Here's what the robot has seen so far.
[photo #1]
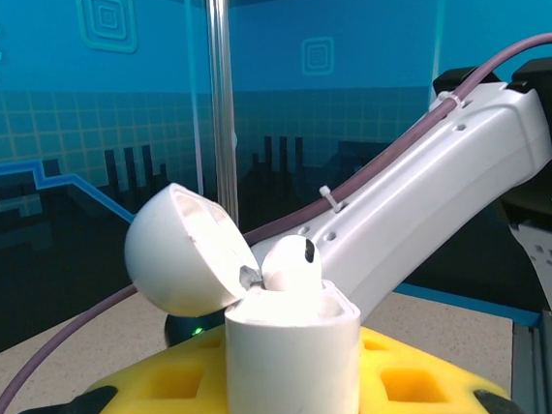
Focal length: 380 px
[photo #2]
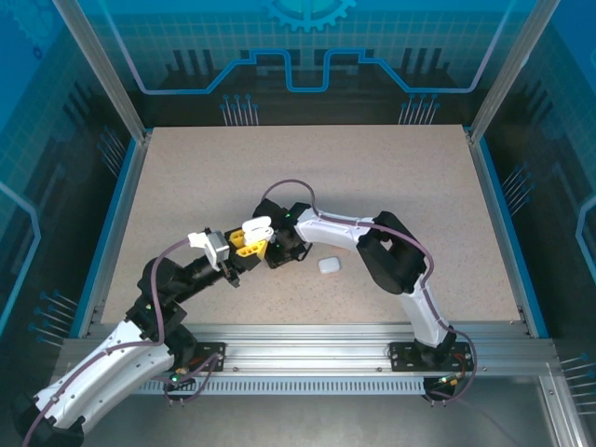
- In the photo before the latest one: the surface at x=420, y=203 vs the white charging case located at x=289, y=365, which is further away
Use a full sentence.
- Of the two, the surface at x=420, y=203 and the white charging case located at x=289, y=365, the farther is the surface at x=420, y=203.
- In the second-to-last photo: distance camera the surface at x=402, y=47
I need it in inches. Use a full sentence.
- The surface at x=402, y=47 lies at roughly 28.0 inches from the camera.
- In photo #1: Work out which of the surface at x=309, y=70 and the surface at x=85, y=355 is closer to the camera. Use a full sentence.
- Of the surface at x=309, y=70 and the surface at x=85, y=355, the one in front from the camera's view is the surface at x=85, y=355.
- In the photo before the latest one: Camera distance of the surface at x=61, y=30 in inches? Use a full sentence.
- Measured from the camera, the surface at x=61, y=30 is 25.1 inches away.
